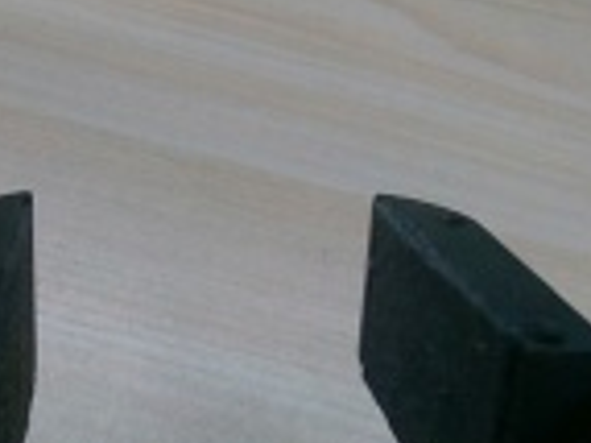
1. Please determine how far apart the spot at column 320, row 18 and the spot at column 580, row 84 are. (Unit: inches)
2.4 inches
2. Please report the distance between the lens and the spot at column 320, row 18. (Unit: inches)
8.6 inches
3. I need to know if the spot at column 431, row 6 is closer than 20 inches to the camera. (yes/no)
yes
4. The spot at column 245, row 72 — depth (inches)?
8.0 inches
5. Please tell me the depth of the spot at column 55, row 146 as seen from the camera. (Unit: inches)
7.1 inches
